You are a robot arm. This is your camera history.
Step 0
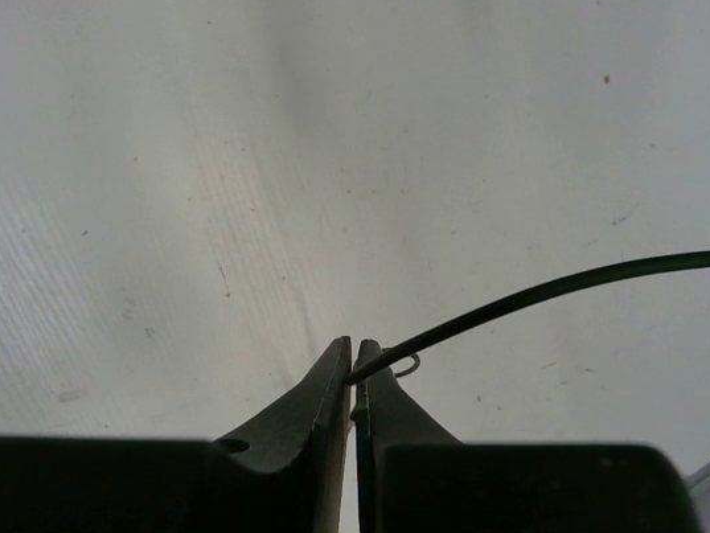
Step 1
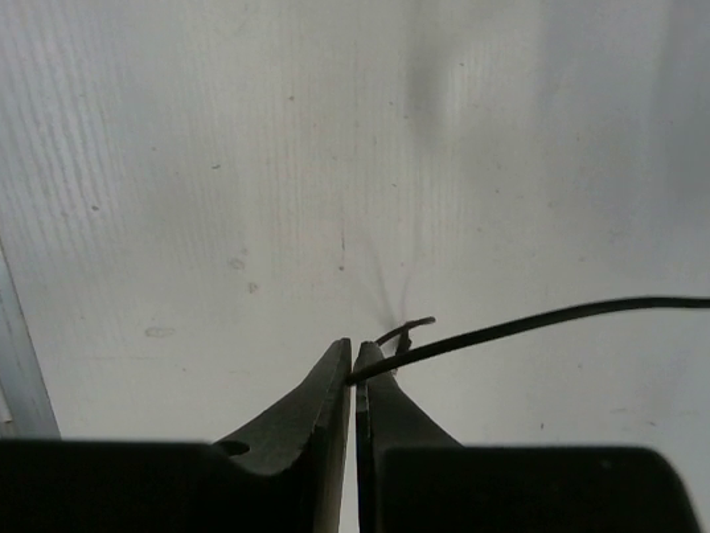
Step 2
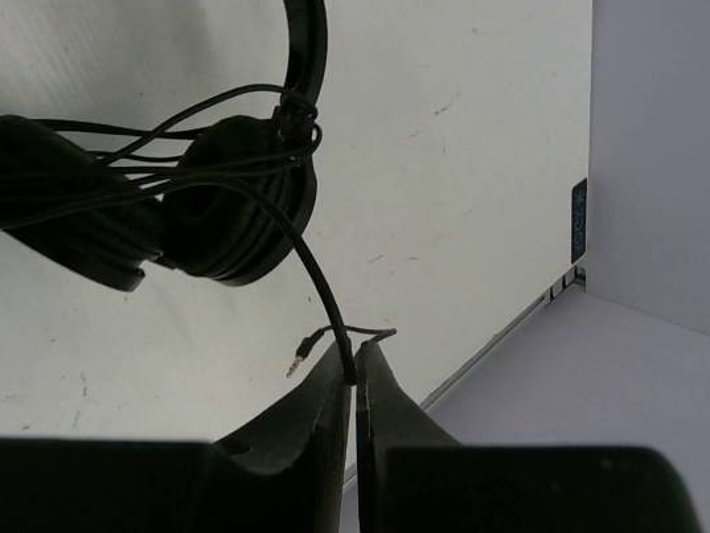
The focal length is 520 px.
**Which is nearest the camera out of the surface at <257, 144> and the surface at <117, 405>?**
The surface at <257, 144>.

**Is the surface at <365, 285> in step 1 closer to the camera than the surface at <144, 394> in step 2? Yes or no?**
Yes.

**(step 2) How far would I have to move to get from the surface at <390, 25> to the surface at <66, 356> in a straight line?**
0.302 meters.

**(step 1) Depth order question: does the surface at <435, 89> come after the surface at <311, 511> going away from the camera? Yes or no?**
Yes.

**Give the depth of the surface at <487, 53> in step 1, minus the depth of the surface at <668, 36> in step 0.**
-0.153 meters.

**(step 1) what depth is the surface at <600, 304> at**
0.342 meters.

